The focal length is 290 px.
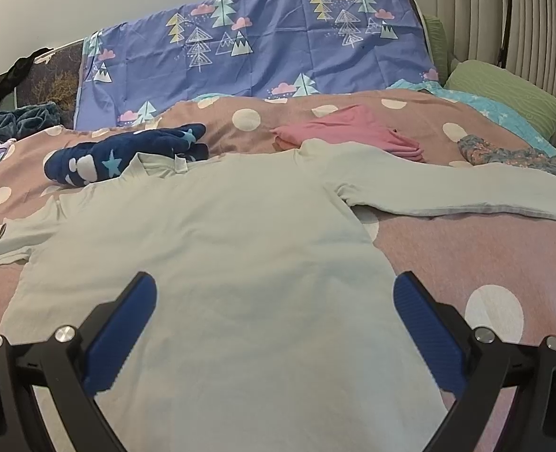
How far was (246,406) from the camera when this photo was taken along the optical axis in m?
0.181

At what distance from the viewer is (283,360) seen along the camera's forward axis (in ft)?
0.675

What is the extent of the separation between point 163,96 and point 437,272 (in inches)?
41.55

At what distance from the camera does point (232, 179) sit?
41.4cm

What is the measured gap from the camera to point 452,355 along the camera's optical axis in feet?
0.226

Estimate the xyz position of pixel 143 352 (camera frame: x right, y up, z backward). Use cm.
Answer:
(-11.4, -11.3, -21.6)

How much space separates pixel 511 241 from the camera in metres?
0.242

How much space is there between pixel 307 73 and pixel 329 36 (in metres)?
0.189

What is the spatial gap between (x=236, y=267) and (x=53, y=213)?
1.140ft

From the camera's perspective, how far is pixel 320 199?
331 millimetres

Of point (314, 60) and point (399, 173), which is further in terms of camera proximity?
point (314, 60)

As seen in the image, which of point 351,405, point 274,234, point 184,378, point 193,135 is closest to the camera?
point 351,405

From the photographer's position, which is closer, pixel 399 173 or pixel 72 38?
pixel 399 173

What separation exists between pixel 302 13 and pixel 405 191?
964 mm

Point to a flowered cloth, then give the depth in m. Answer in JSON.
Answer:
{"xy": [519, 160], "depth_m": 0.410}

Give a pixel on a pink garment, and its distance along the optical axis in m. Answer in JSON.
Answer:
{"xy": [349, 131], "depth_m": 0.533}

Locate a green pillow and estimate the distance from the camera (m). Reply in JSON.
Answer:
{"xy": [505, 93], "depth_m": 0.671}

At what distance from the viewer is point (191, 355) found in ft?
0.704

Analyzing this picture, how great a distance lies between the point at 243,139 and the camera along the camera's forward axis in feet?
2.103

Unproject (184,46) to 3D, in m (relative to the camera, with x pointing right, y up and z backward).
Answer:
(-0.357, 0.671, -0.909)
